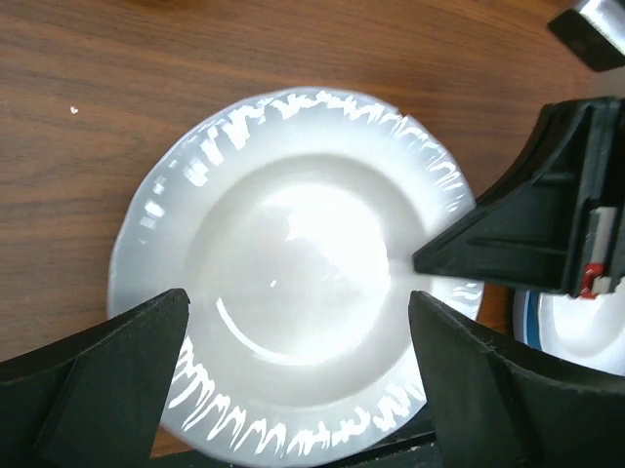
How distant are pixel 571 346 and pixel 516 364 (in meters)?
0.332

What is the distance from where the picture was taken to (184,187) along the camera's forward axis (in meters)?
0.172

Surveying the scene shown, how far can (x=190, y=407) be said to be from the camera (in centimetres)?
18.7

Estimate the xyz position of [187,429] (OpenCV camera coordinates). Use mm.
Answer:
(-65, 95, 186)

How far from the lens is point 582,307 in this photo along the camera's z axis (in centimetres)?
35.5

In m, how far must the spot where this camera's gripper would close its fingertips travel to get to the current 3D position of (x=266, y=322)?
0.082

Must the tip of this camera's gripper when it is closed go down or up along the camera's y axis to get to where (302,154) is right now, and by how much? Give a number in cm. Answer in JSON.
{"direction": "up", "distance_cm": 6.7}

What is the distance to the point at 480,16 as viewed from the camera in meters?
0.299

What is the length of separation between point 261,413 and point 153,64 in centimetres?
19.8

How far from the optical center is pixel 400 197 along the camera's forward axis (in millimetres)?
219

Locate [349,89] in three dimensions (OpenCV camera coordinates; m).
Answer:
(0.020, -0.099, 0.255)

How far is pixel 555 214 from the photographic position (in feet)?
0.657

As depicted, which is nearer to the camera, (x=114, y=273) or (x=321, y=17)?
(x=114, y=273)

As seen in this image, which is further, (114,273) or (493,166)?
(493,166)

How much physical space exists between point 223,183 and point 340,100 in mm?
71

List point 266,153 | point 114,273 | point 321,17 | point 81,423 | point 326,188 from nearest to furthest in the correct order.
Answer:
point 81,423
point 114,273
point 266,153
point 326,188
point 321,17

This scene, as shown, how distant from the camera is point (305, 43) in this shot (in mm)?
239

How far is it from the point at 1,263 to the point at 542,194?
27.4cm

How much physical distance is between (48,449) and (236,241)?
0.142 metres

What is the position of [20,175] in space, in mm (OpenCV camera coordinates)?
(-145, -30, 183)

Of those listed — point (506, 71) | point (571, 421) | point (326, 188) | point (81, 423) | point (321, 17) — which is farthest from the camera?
point (506, 71)

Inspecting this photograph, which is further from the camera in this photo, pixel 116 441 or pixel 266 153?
pixel 266 153

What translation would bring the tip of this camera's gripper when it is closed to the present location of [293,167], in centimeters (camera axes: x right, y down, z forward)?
(-0.5, -6.1, 5.3)

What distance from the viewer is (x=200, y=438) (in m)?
0.189

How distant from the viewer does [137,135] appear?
0.203 metres

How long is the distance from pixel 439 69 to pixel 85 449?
303mm

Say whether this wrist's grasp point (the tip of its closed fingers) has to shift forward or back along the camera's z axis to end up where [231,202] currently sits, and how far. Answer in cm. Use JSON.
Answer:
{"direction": "forward", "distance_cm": 4.6}
